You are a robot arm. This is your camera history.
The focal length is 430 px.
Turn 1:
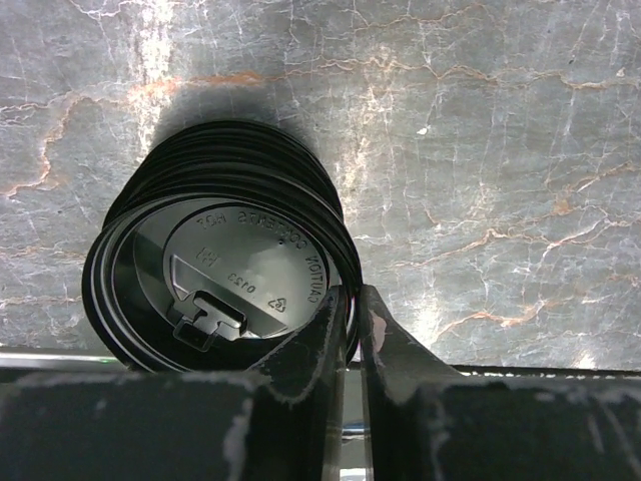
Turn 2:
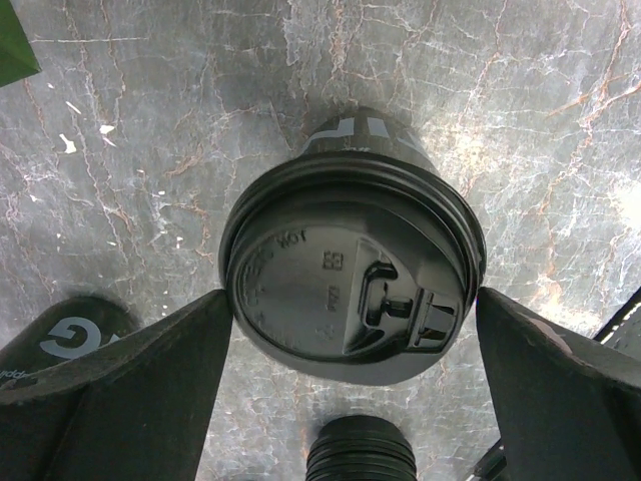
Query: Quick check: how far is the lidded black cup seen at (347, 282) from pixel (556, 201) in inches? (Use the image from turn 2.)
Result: I get 6.3 inches.
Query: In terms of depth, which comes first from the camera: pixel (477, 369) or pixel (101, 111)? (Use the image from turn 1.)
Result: Looks like pixel (101, 111).
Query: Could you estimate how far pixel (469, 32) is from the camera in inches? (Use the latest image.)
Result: Estimated at 7.5 inches.
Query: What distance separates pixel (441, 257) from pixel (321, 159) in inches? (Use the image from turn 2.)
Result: About 1.9 inches apart.
